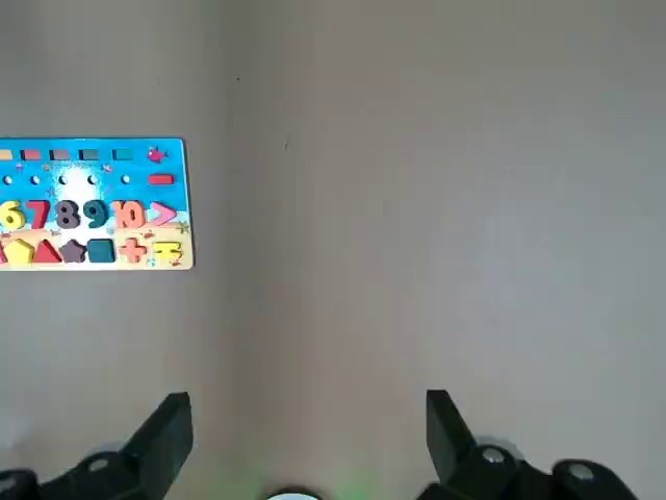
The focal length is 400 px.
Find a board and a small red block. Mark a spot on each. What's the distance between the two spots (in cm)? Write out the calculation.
Board: at (88, 203), depth ≈ 53.9 cm
Small red block: at (158, 179), depth ≈ 53.4 cm
Gap in the image plane ≈ 10.2 cm
Depth gap = 53.9 - 53.4 = 0.5 cm
Straight-line distance = √(gap in the image plane² + depth gap²) = √(10.2² + 0.5²) = 10.2 cm
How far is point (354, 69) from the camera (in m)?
0.505
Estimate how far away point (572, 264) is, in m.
0.562
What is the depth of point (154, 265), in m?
0.562
